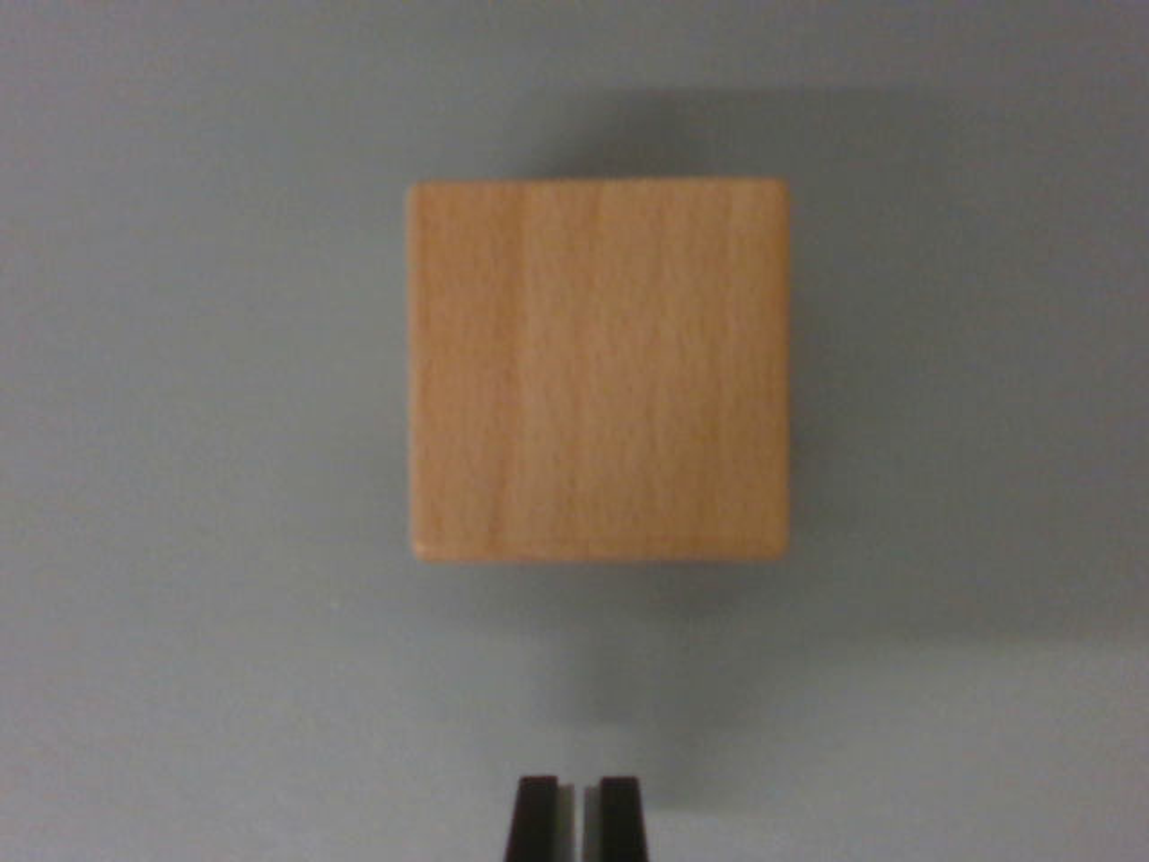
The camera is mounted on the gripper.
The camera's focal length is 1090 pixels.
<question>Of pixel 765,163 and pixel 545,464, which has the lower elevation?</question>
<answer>Pixel 765,163.</answer>
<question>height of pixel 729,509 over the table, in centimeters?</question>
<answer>Roughly 4.3cm.</answer>
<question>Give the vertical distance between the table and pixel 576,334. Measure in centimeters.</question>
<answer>Roughly 4.4cm.</answer>
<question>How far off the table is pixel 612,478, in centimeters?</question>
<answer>Roughly 4.4cm.</answer>
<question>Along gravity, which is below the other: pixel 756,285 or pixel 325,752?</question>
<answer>Pixel 325,752.</answer>
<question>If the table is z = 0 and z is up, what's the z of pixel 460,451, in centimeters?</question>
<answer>Roughly 4.4cm.</answer>
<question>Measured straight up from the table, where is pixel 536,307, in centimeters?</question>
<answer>Roughly 4.4cm.</answer>
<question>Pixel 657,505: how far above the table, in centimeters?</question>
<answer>Roughly 4.4cm.</answer>
